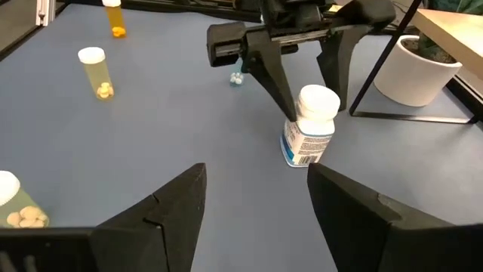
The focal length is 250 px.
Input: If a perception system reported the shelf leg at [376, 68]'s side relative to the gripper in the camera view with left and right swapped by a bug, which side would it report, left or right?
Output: Left
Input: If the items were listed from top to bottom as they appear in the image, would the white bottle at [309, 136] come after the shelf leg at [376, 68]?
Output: Yes
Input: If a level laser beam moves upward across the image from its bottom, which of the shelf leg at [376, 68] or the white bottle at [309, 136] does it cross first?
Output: The white bottle
